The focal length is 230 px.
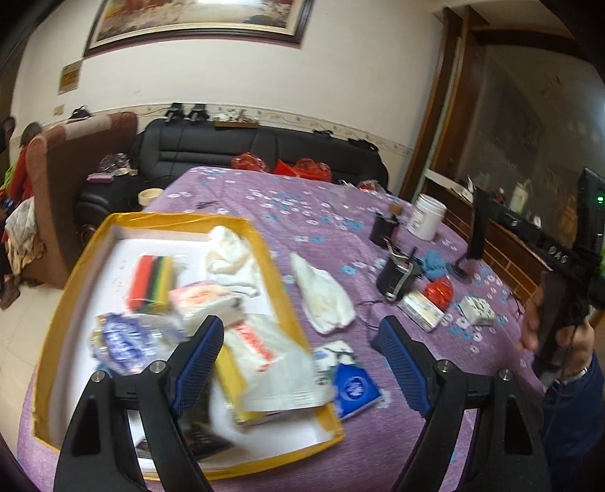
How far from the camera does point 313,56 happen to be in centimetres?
127.8

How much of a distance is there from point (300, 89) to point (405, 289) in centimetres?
171.1

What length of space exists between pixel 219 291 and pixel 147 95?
191.5cm

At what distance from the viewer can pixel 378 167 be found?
168.6 centimetres

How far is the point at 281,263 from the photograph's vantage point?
34.7 centimetres

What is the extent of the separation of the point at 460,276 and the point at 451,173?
4.672 feet

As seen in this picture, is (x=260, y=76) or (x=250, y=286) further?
(x=260, y=76)

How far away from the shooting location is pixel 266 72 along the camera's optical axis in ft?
4.275

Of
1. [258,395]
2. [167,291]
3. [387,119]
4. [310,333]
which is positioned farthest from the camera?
[387,119]

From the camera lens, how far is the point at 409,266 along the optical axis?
12.63 inches

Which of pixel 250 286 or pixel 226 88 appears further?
pixel 226 88

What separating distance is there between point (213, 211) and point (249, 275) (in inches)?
8.15

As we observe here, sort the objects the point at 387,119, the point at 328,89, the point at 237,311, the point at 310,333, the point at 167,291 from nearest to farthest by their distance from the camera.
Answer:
the point at 237,311
the point at 167,291
the point at 310,333
the point at 328,89
the point at 387,119

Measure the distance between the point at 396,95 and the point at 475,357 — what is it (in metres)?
2.076

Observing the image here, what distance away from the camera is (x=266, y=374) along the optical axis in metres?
0.137

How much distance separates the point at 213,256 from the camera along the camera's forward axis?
0.936 feet

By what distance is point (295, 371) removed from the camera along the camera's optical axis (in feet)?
0.466

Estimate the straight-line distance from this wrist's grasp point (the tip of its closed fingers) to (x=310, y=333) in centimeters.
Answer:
13.2

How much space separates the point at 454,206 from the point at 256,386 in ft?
5.114

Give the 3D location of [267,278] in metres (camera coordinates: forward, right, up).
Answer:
(0.280, -0.041, -0.029)

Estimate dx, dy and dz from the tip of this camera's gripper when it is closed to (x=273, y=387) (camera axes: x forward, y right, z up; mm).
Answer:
(1, -18, -51)

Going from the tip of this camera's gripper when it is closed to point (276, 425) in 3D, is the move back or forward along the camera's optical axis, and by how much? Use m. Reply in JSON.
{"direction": "forward", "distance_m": 0.020}

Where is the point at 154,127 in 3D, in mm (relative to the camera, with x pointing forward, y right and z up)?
(1179, -1003, 865)

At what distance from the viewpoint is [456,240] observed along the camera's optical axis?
2.061 ft

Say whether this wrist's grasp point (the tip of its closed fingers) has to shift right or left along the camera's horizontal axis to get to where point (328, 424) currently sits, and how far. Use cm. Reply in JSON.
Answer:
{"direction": "right", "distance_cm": 2.0}

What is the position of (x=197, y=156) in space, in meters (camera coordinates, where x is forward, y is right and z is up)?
(1.300, -0.673, 0.635)

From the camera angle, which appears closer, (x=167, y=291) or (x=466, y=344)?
(x=167, y=291)
